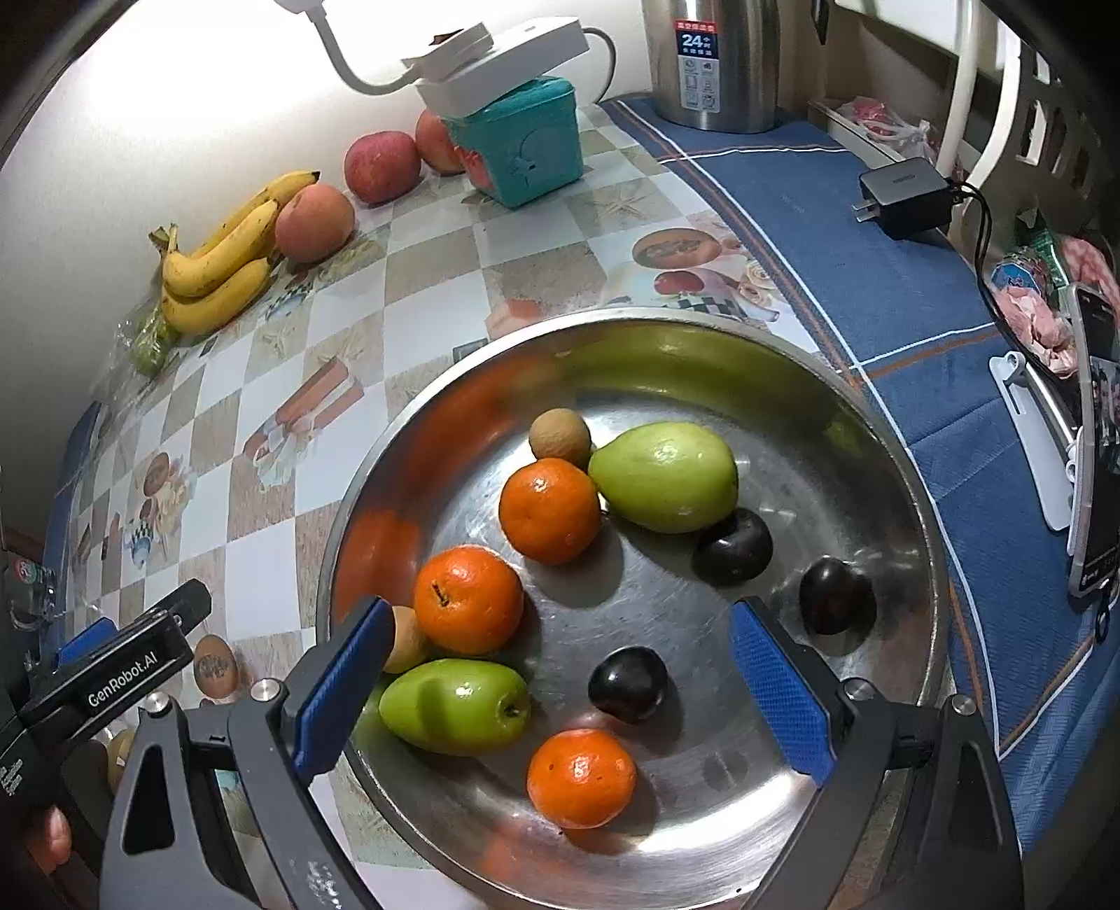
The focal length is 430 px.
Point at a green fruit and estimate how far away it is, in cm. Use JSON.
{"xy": [670, 478], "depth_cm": 13.5}
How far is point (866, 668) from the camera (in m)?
0.120
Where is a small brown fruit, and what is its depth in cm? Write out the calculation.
Position in the image: (558, 434)
Edges: (529, 428), (591, 443)
Size in the image = √((591 − 529)² + (443 − 428)²) = 64 px
Real size ≈ 2.5 cm
Distance from the camera = focal length × real size ÷ size in the image = 430 × 2.5 ÷ 64 = 16.8 cm
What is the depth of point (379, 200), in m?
0.310
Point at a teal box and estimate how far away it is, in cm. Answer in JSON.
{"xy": [519, 146], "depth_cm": 21.9}
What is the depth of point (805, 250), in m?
0.206
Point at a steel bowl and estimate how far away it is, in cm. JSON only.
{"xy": [830, 478], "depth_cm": 14.9}
